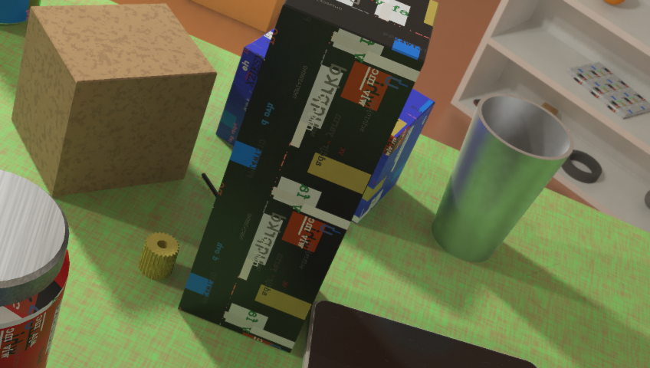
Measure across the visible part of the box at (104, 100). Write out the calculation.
Actual size ≈ 13.3 cm
Edges: (13, 102), (210, 98)
Apparent size = √((210 − 13)² + (102 − 98)²) = 197 px
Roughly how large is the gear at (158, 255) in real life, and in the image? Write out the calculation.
Actual size ≈ 2.8 cm
Edges: (151, 278), (165, 234)
Apparent size = √((165 − 151)² + (278 − 234)²) = 46 px
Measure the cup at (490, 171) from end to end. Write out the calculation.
Actual size ≈ 12.0 cm
Edges: (437, 241), (540, 107)
Apparent size = √((540 − 437)² + (241 − 107)²) = 169 px
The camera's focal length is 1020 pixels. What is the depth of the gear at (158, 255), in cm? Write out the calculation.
Distance from the camera = focal length × actual size ÷ apparent size = 1020 × 2.8 ÷ 46 = 62.1 cm
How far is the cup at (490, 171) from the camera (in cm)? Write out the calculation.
Distance from the camera = focal length × actual size ÷ apparent size = 1020 × 12.0 ÷ 169 = 72.4 cm
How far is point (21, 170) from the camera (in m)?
0.66
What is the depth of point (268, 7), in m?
2.62
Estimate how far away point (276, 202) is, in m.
0.55
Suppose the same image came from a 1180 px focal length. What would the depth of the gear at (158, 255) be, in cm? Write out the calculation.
Distance from the camera = focal length × actual size ÷ apparent size = 1180 × 2.8 ÷ 46 = 71.8 cm
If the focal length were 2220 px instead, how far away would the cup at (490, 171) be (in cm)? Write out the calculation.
Distance from the camera = focal length × actual size ÷ apparent size = 2220 × 12.0 ÷ 169 = 157.6 cm
